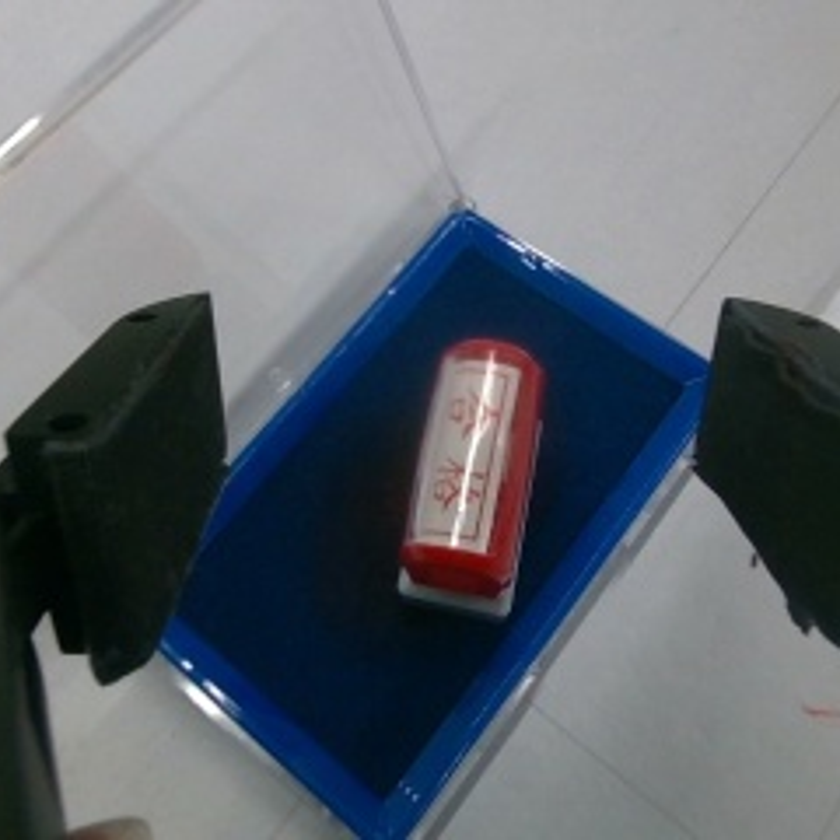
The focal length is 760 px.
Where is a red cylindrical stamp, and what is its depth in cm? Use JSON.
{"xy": [470, 477], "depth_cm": 14.5}
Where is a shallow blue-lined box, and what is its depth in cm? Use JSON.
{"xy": [320, 614], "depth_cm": 16.9}
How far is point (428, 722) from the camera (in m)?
0.16
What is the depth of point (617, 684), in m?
0.17
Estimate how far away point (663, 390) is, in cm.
18.2
